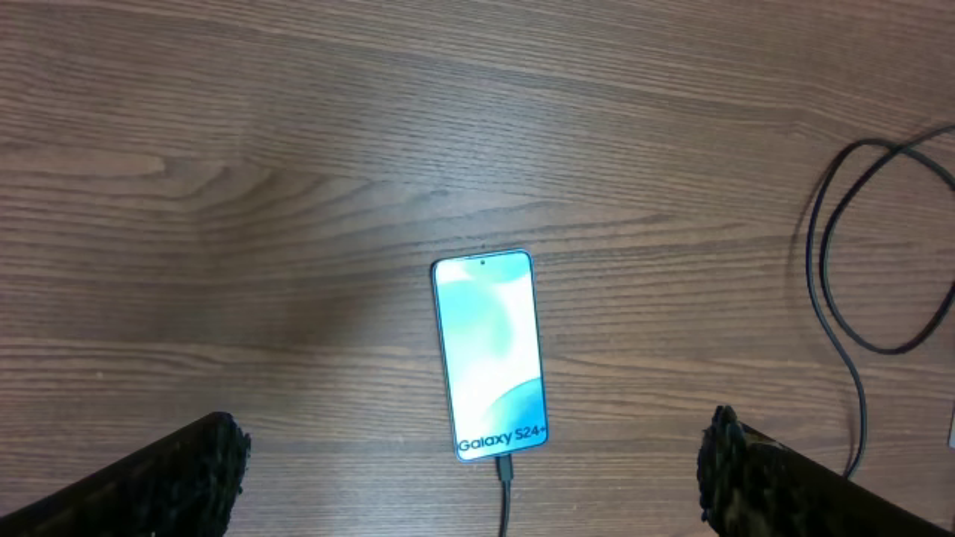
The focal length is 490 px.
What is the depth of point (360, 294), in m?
0.352
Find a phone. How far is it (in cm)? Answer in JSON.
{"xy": [482, 282], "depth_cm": 36.1}
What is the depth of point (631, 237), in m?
0.392
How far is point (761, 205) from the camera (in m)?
0.415
